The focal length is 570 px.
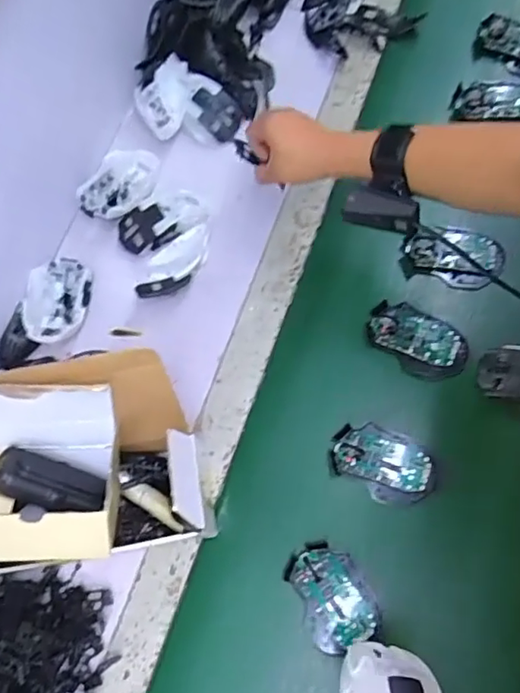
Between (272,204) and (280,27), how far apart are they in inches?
10.27

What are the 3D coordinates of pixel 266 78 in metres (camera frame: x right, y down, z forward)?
(0.010, -0.348, 0.782)

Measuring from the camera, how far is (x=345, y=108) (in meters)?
0.76

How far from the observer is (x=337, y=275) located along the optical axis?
2.607ft

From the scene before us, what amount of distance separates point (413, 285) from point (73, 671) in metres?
0.55

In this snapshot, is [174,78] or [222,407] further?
[174,78]

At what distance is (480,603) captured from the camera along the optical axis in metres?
0.70

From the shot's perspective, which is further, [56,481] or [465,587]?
[465,587]

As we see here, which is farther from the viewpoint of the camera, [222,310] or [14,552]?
[222,310]

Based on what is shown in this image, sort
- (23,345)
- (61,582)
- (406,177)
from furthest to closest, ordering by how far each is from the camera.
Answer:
(23,345) → (61,582) → (406,177)

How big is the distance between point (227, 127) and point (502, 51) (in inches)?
14.77

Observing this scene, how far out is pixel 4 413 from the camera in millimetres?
504

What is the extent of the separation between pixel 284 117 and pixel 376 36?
11.33 inches

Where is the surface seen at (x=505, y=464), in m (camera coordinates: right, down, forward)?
(0.323, 0.156, 0.715)

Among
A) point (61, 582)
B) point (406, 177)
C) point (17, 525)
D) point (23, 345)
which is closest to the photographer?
point (17, 525)

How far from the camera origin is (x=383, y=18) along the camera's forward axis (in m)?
0.81

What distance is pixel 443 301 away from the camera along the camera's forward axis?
659 mm

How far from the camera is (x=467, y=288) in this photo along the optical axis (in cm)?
65.3

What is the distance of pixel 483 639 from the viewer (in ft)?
2.23

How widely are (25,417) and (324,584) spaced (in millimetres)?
326

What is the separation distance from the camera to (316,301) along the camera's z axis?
2.674 feet

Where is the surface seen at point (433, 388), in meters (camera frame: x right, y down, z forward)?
(0.192, 0.048, 0.614)

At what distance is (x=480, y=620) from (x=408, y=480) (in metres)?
0.28
